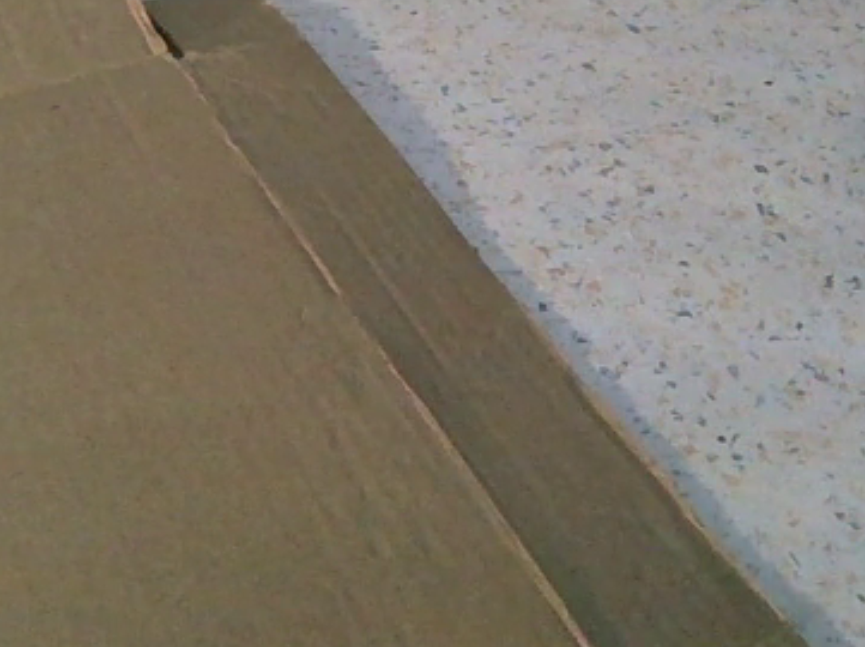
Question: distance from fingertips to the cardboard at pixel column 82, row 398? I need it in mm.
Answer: About 116 millimeters.

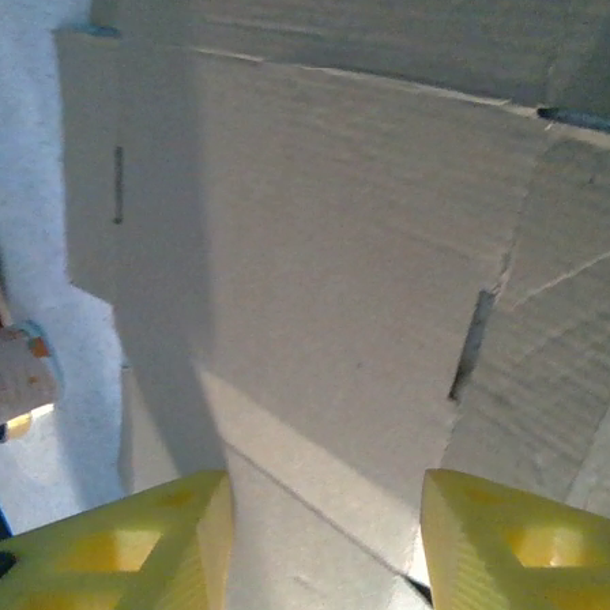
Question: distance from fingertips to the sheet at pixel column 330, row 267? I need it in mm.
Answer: About 124 millimeters.

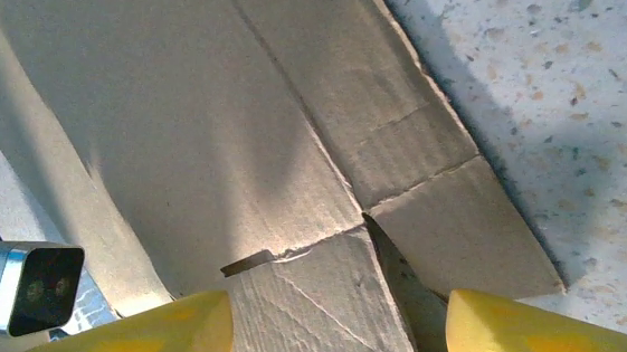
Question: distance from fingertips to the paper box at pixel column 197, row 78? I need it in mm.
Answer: About 101 millimeters.

